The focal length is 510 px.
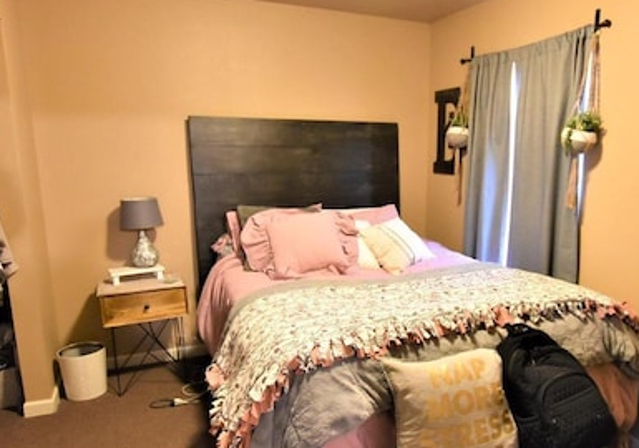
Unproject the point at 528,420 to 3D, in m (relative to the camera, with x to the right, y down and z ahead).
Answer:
(0.67, 0.63, 1.51)

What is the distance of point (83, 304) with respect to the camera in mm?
3371

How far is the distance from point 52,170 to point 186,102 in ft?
2.90

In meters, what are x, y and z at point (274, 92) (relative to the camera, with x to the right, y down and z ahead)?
(-0.28, -0.88, 3.56)

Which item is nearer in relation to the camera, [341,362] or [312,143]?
[341,362]

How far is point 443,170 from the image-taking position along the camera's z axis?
3755mm

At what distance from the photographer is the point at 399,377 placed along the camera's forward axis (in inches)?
59.7

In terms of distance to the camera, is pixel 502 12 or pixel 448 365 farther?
pixel 502 12

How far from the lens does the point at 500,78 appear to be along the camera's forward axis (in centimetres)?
299

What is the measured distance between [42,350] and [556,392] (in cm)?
262

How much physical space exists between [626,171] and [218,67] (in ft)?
8.25

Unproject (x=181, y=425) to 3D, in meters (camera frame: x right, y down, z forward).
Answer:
(-0.71, 1.07, 2.72)

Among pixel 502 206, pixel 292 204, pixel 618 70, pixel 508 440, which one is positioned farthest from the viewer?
pixel 292 204

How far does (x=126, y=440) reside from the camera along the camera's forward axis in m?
2.61

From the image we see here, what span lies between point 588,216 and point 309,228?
150cm

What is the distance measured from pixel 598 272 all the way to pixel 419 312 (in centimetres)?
121

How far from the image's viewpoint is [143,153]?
3389 millimetres

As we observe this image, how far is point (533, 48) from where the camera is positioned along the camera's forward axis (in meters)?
2.73

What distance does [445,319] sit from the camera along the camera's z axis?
176 cm

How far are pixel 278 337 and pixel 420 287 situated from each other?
77 cm

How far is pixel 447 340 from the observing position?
1.73 meters

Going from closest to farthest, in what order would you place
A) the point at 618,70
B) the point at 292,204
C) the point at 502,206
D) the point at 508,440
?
the point at 508,440 → the point at 618,70 → the point at 502,206 → the point at 292,204

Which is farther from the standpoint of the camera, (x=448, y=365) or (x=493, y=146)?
(x=493, y=146)
